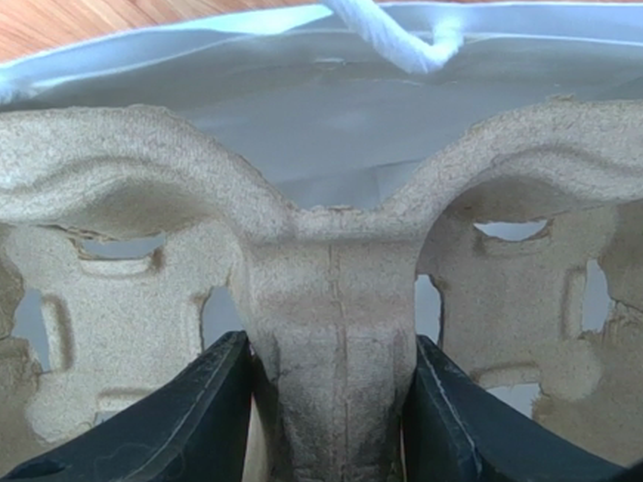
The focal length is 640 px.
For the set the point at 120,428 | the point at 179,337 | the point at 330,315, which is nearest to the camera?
the point at 120,428

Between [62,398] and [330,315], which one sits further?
[62,398]

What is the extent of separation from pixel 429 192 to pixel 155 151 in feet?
0.148

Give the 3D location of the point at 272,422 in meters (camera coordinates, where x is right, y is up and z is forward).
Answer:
(-0.009, -0.033, 0.114)

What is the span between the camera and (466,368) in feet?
0.506

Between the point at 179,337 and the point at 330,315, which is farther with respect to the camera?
the point at 179,337

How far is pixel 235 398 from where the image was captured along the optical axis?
11.7 centimetres

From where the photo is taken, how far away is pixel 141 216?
12.9 cm

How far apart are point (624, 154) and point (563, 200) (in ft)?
0.043

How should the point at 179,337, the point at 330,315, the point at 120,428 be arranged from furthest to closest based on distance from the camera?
the point at 179,337 → the point at 330,315 → the point at 120,428

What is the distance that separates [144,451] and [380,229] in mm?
50

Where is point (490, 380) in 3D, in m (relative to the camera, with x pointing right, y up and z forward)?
(0.042, -0.035, 0.156)

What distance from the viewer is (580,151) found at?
109mm

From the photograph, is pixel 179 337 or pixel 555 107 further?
pixel 179 337

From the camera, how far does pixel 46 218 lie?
0.113 m

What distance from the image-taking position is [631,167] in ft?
0.364

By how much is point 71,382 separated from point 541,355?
11.7cm

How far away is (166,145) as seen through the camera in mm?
104

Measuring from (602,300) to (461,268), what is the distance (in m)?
0.041

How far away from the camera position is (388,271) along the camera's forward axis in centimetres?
10.9

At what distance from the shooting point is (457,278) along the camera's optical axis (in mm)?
148

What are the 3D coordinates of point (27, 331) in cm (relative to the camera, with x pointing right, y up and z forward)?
(-7.2, -2.2, 15.5)

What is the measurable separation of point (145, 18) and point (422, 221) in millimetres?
305
